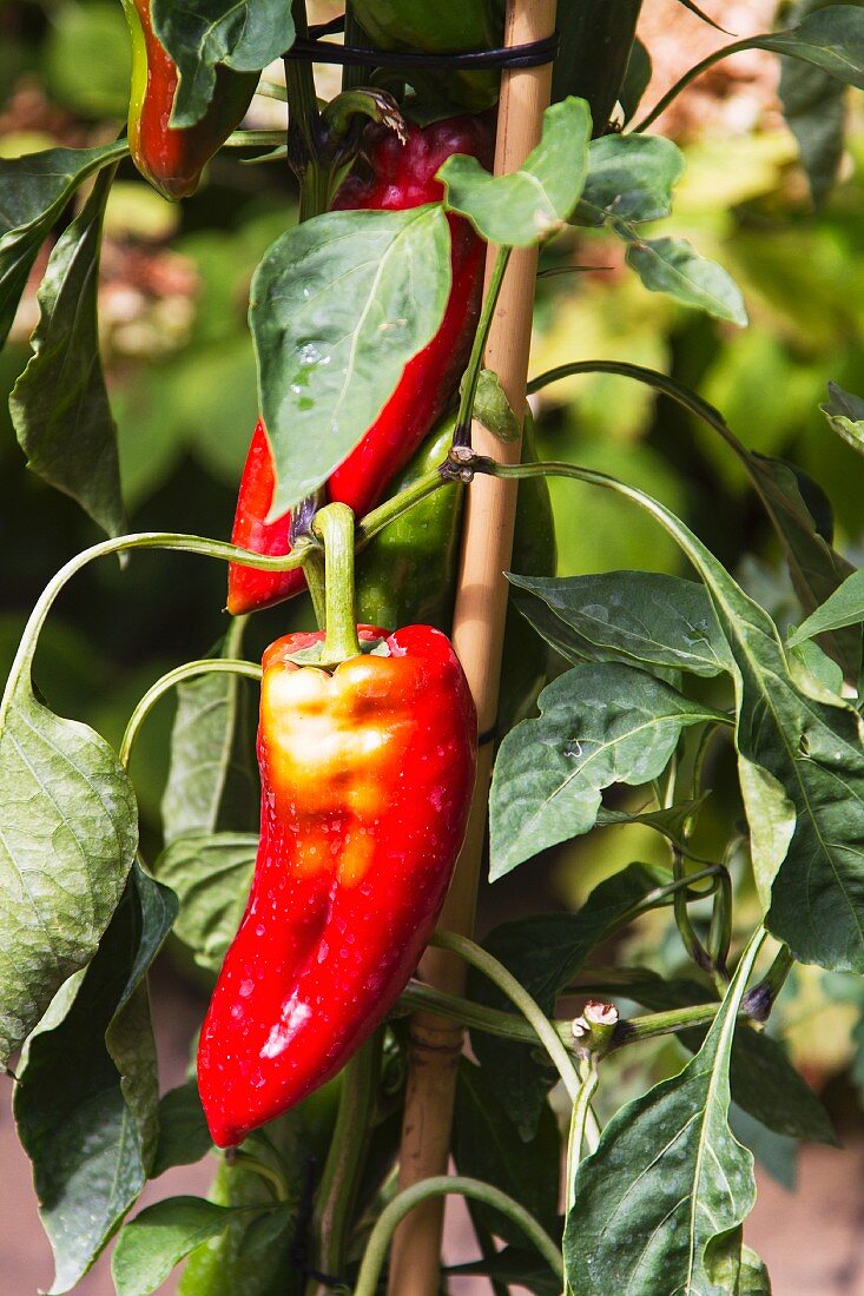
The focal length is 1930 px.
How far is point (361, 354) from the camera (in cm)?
43.6
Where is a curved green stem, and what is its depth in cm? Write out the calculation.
Pixel: (479, 349)
Edges: (459, 444), (502, 248)
Span in the image = sqrt((502 - 459)^2 + (444 - 248)^2) = 201 px
Actual span: about 5.1 cm
Distance from the camera = focal length * actual span / span in the image = 1930 * 5.1 / 201 = 49.0 cm
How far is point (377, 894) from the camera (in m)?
0.494
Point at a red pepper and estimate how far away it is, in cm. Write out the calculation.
Pixel: (338, 864)
Edges: (242, 1139), (413, 626)
Span in the image = sqrt((413 - 242)^2 + (1139 - 626)^2) = 541 px
Actual span: about 13.9 cm
Distance from the camera = focal length * actual span / span in the image = 1930 * 13.9 / 541 = 49.6 cm
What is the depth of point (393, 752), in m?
0.485
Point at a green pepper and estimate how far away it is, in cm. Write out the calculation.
Pixel: (433, 567)
Edges: (411, 461), (526, 714)
Span in the image = sqrt((526 - 411)^2 + (714 - 461)^2) = 278 px
Actual span: about 7.8 cm
Distance from the camera = focal length * actual span / span in the image = 1930 * 7.8 / 278 = 54.2 cm
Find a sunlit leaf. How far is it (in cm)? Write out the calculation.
Pixel: (340, 331)
Edges: (272, 515), (391, 211)
Span in the image = sqrt((391 - 272)^2 + (515 - 211)^2) = 326 px
Actual span: about 7.4 cm
Distance from the camera = focal length * actual span / span in the image = 1930 * 7.4 / 326 = 43.8 cm
